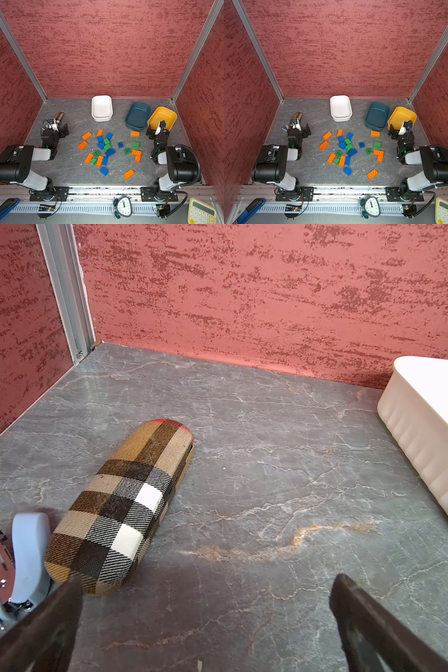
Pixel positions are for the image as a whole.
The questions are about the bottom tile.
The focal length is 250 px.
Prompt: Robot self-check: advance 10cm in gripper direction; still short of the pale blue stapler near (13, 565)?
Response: No

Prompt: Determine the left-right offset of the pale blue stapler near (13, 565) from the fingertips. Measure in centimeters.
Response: 12cm left or so.

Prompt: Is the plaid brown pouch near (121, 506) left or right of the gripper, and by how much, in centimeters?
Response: 6cm left or so.

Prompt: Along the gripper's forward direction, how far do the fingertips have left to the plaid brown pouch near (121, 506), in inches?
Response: Approximately 3in.

